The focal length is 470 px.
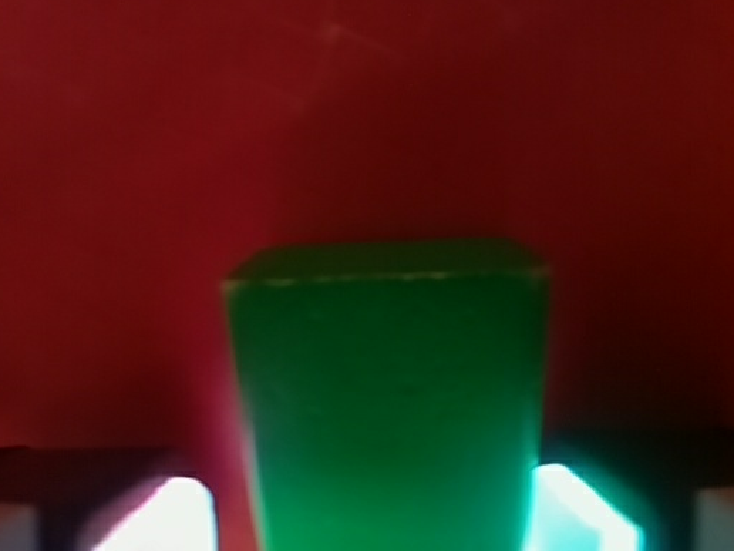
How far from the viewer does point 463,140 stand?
0.074m

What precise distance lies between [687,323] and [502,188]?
41 millimetres

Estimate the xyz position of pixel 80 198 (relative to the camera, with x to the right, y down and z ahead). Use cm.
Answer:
(-4.8, -1.3, 7.6)

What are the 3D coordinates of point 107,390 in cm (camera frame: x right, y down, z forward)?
(-5.0, 2.2, 8.6)

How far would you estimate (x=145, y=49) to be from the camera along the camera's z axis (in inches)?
2.78

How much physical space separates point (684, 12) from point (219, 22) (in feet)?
0.227

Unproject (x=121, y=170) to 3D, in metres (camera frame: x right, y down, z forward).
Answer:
(-0.040, -0.017, 0.075)

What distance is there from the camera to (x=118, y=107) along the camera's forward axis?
2.86 inches

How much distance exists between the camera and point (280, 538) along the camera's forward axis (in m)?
0.061

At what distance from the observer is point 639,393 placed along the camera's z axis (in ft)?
0.275

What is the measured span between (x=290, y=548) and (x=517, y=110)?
72mm

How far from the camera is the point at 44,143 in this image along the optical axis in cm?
7.4

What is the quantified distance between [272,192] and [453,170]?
29 mm

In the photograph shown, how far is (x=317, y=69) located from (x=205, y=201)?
0.089 feet

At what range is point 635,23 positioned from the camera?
69 millimetres

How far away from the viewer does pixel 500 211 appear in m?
0.076

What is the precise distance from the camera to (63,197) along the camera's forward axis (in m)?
0.076

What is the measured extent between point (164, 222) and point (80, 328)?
0.027 meters
